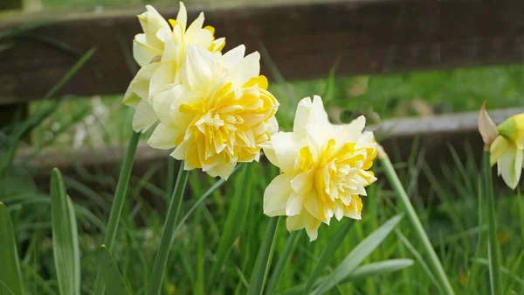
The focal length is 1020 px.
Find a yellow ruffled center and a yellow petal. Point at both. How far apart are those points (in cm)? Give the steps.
Yellow ruffled center: at (230, 123), depth: about 64.5 cm
Yellow petal: at (283, 151), depth: about 65.5 cm
Gap in the image plane: about 3.8 cm
Depth gap = 65.5 - 64.5 = 1.0 cm
Distance = sqrt(gap in the image plane^2 + depth gap^2) = sqrt(3.8^2 + 1.0^2) = 3.9 cm
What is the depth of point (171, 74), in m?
0.701
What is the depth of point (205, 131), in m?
0.643
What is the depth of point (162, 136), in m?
0.665
